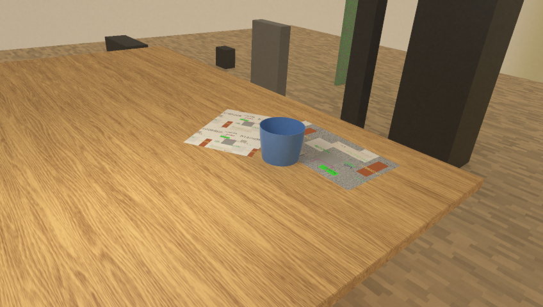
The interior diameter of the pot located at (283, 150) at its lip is 11.8 centimeters.
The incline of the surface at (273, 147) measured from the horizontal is 84 deg.
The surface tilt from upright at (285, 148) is 6 deg.
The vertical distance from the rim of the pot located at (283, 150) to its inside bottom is 9.1 centimeters.
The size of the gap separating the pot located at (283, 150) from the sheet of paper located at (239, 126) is 2.1 centimeters.
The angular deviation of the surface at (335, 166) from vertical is 90 deg.
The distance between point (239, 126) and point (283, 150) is 29.0 centimeters.
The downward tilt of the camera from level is 28 deg.
